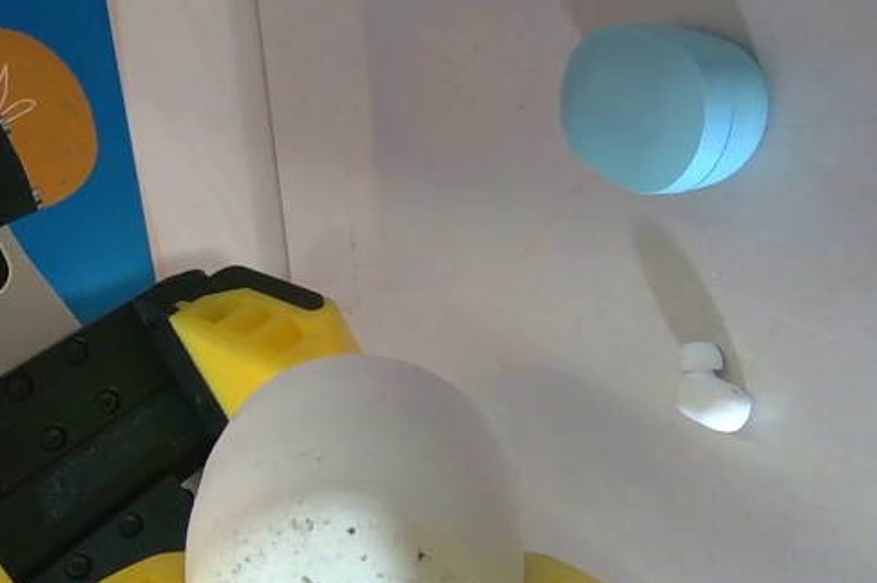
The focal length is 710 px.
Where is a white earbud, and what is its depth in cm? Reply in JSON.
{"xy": [714, 402], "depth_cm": 19.8}
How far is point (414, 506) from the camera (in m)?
0.068
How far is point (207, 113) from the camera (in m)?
0.701
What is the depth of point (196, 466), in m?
0.195
